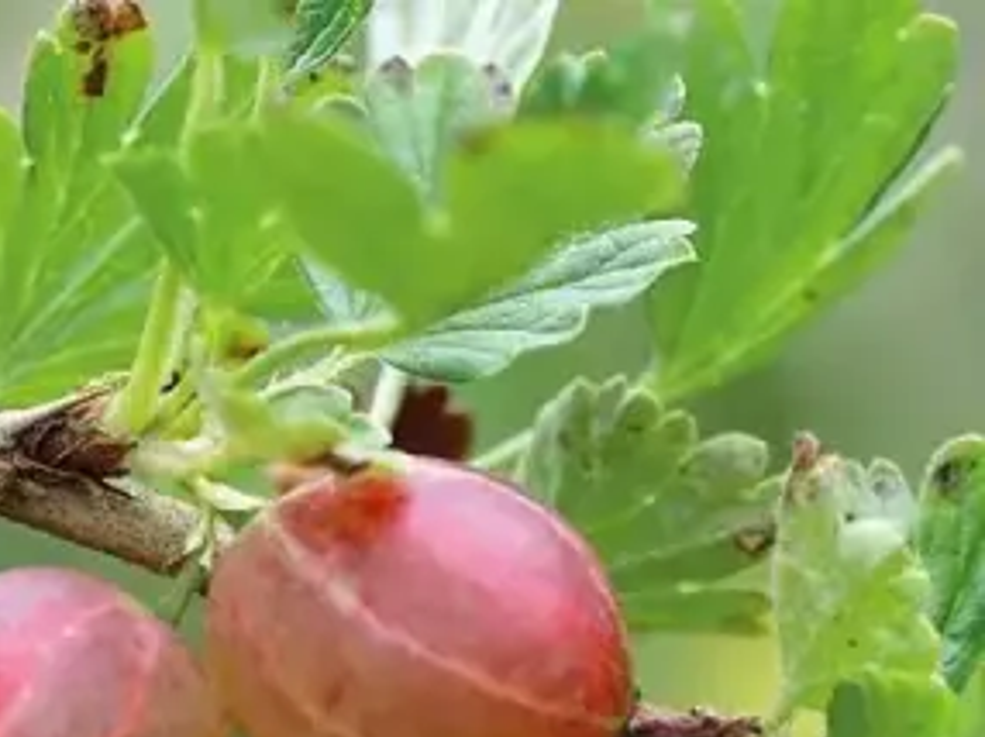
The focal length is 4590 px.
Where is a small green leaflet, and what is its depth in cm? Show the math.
Location: (463, 204)
Edges: (284, 211), (680, 191)
Apparent size = √((680 - 284)² + (211 - 191)²) = 397 px
Physical size ≈ 1.6 cm
Distance from the camera = focal length · physical size / apparent size = 4590 · 1.6 / 397 = 18.5 cm
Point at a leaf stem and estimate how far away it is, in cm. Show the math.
Location: (167, 284)
Edges: (136, 435), (211, 46)
Apparent size = √((211 - 136)² + (435 - 46)²) = 396 px
Physical size ≈ 1.8 cm
Distance from the camera = focal length · physical size / apparent size = 4590 · 1.8 / 396 = 20.9 cm
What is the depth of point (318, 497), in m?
0.203
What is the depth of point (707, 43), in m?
0.240
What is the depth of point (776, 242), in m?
0.240
